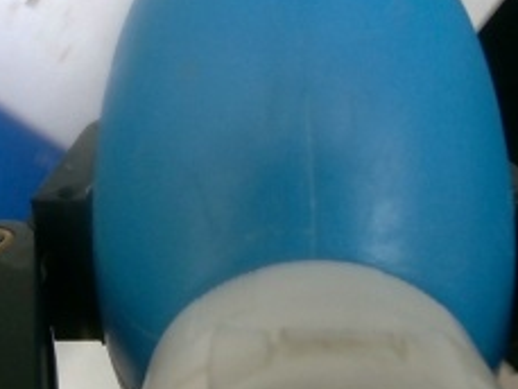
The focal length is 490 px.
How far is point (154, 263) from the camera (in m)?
0.07
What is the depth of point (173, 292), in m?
0.06
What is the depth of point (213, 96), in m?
0.07
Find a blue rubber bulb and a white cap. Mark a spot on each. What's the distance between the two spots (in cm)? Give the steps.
Blue rubber bulb: pixel (304, 143), depth ~ 6.4 cm
White cap: pixel (313, 331), depth ~ 5.1 cm
Gap in the image plane ~ 1.9 cm
Depth gap = 6.4 - 5.1 = 1.3 cm
Distance = sqrt(gap in the image plane**2 + depth gap**2) = sqrt(1.9**2 + 1.3**2) = 2.3 cm
